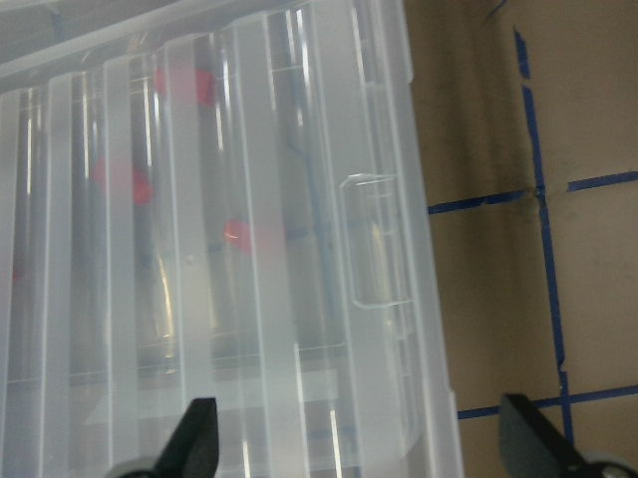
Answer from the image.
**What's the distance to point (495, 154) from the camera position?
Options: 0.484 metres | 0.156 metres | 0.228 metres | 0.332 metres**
0.484 metres

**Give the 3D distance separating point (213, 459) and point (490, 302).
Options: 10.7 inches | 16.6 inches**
16.6 inches

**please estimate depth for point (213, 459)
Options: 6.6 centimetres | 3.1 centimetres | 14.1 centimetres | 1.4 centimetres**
14.1 centimetres

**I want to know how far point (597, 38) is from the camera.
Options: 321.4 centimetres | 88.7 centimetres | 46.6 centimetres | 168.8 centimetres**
46.6 centimetres

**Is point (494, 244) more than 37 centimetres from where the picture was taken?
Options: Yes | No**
Yes

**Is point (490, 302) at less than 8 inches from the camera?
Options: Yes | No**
No

